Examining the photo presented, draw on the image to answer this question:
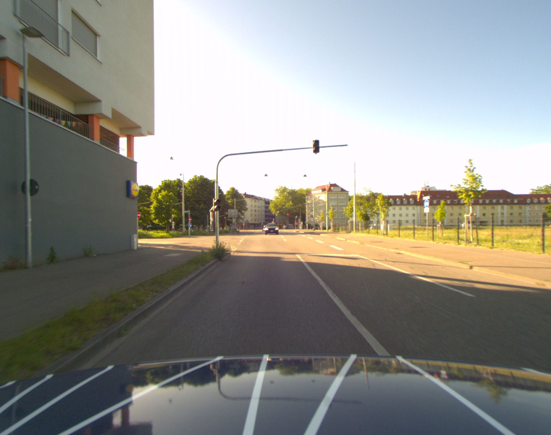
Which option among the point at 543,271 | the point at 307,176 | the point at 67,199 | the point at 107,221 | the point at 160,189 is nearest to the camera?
the point at 543,271

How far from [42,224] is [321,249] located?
1373 centimetres

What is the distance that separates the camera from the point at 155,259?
11.8 metres

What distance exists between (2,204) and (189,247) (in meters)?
10.7

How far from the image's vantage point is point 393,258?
521 inches

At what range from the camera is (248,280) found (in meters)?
7.75

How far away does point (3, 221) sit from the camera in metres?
8.09

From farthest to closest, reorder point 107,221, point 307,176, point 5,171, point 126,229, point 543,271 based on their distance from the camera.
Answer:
point 307,176
point 126,229
point 107,221
point 543,271
point 5,171

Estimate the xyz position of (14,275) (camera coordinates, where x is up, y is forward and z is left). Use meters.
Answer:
(-1.86, 7.97, 8.40)

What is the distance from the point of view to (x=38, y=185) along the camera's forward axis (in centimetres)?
939

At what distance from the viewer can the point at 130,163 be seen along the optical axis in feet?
51.6

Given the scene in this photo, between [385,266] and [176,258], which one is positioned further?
[176,258]

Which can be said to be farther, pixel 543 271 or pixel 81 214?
pixel 81 214

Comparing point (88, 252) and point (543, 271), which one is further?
point (88, 252)

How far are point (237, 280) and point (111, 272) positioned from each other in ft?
15.3

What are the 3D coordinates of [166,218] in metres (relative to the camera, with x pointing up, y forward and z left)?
(-0.20, 47.75, 20.44)

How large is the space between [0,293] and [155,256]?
713 centimetres

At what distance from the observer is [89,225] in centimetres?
1206

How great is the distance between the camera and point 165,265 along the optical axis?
10223 mm

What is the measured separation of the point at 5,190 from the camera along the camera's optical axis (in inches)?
323

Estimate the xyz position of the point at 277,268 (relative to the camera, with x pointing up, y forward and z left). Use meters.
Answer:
(-1.90, 9.61, -0.07)

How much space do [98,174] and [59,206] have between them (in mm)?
3023

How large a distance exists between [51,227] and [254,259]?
8.31 metres
